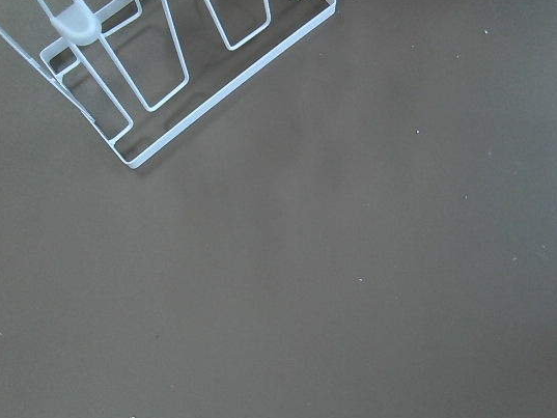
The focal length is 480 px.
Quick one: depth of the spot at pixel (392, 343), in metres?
0.370 m
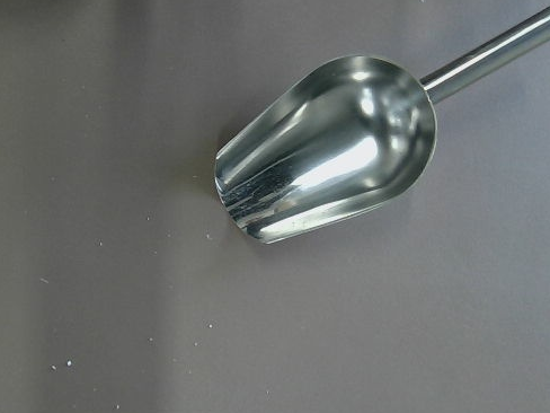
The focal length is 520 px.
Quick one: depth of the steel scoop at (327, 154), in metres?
0.339 m
